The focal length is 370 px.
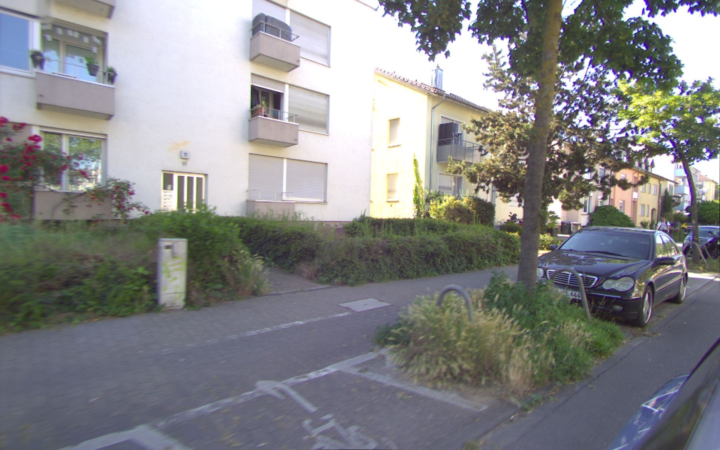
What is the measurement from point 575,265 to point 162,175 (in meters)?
11.5

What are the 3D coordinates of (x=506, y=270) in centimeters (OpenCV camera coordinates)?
(190, 60, 468)

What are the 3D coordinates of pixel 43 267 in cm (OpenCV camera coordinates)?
(-402, 58, 479)

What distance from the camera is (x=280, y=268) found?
27.9 ft

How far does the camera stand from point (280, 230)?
342 inches

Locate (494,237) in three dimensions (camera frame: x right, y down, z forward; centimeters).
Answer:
(409, 47, 1090)

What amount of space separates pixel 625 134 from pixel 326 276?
56.9ft

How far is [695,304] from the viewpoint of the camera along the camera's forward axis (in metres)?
7.01

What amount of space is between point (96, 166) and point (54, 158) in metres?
1.50

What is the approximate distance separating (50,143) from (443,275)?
10.1 meters

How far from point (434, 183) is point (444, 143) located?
7.06 feet

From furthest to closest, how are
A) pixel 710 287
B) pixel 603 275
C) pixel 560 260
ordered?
1. pixel 710 287
2. pixel 560 260
3. pixel 603 275

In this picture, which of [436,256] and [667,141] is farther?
[667,141]

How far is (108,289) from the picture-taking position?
490cm

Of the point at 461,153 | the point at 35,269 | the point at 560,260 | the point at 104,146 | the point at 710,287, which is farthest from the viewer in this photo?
the point at 461,153

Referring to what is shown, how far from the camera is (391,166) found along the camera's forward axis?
22.1m

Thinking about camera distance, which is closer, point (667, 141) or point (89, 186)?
point (89, 186)

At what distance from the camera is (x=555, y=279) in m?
5.39

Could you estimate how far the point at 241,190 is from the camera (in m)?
13.5

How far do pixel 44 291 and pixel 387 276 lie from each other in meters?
5.63

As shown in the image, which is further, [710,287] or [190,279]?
[710,287]

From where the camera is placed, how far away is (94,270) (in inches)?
191

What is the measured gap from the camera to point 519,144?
791 inches
